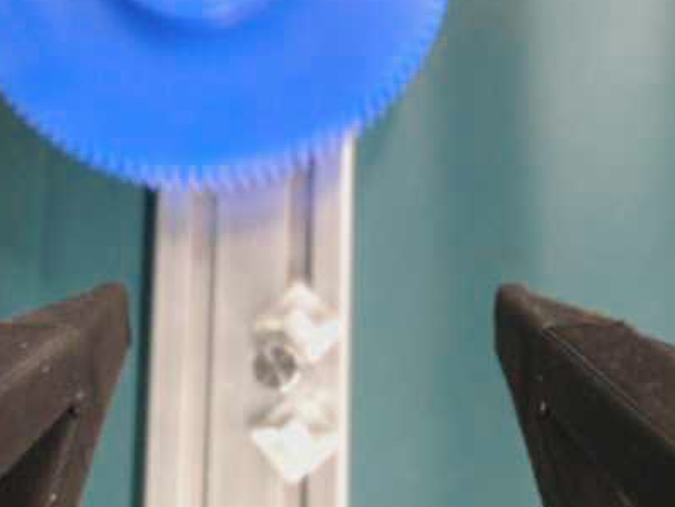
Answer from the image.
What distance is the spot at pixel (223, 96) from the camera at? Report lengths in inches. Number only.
12.6

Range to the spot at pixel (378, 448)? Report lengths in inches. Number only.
13.3

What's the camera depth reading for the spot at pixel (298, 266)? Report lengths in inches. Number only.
13.6

